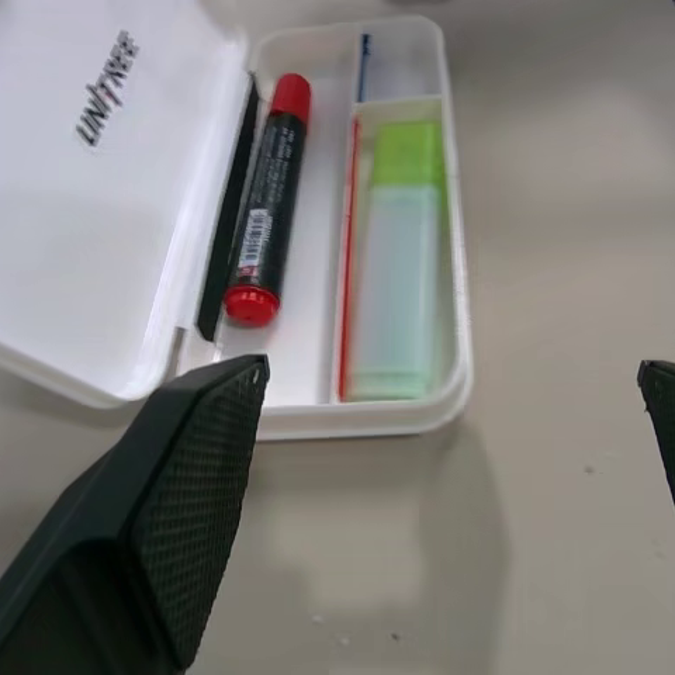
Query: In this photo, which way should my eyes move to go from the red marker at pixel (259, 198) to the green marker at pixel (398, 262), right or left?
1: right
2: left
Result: 1
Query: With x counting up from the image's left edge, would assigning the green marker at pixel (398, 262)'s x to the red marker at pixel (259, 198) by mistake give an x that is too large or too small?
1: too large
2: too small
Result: 1
